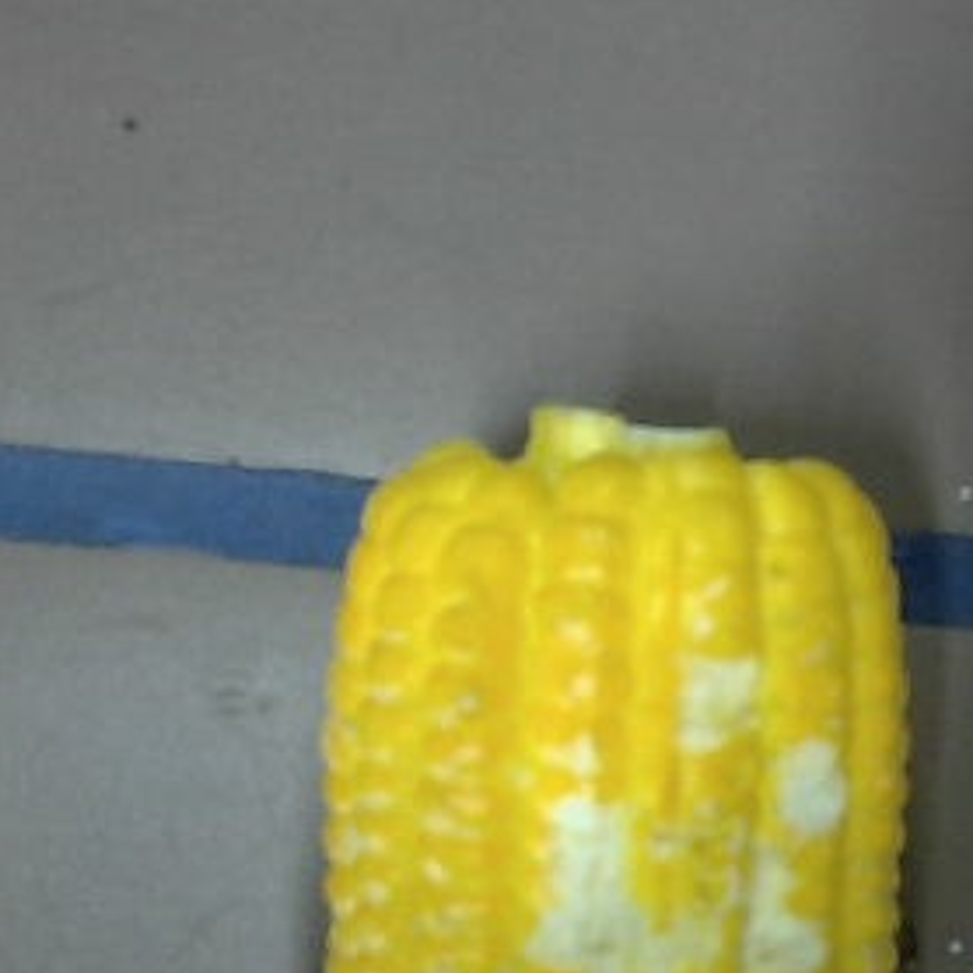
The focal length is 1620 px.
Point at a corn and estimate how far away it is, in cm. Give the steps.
Position in the image: (617, 698)
Endpoints: (335, 914), (895, 921)
Size in pixels = sqrt((895 - 335)^2 + (921 - 914)^2) = 560 px
Real size: about 4.8 cm
Distance from the camera = focal length * real size / size in pixels = 1620 * 4.8 / 560 = 13.9 cm
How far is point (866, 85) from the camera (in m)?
0.168
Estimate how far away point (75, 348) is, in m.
0.170
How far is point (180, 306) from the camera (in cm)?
17.0
